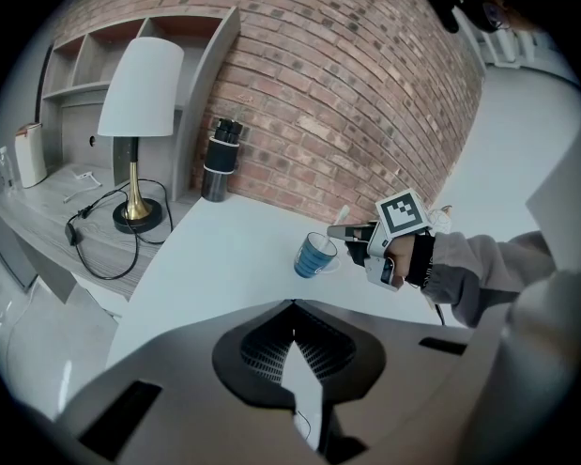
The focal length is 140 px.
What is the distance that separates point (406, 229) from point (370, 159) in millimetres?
496

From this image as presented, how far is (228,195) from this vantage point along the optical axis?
0.490m

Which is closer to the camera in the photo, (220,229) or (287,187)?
(220,229)

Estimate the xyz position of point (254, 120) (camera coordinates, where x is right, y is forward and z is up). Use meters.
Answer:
(-0.117, 0.385, 0.364)

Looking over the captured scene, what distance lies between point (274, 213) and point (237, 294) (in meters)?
0.349

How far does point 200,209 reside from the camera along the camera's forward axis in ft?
1.182

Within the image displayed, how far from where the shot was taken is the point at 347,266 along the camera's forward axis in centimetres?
45.5

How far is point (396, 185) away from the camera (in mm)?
615

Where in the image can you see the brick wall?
(368, 79)

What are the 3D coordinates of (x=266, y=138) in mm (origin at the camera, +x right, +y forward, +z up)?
(-83, 426, 318)

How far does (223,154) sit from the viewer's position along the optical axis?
1.104 feet

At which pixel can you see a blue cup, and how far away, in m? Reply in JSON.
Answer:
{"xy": [314, 255], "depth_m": 0.275}

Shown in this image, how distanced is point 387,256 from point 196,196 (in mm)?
555

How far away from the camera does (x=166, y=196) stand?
35.9cm

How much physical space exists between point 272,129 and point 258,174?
16.6 cm

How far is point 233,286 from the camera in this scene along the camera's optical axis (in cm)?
24.2

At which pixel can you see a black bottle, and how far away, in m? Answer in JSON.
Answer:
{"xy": [219, 160], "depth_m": 0.340}

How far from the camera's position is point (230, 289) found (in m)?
0.234

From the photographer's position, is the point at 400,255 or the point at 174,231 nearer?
the point at 400,255

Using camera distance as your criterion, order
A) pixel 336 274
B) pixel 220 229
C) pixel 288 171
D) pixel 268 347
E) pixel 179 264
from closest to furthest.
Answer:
1. pixel 268 347
2. pixel 179 264
3. pixel 220 229
4. pixel 336 274
5. pixel 288 171

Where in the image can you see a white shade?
[140, 88]
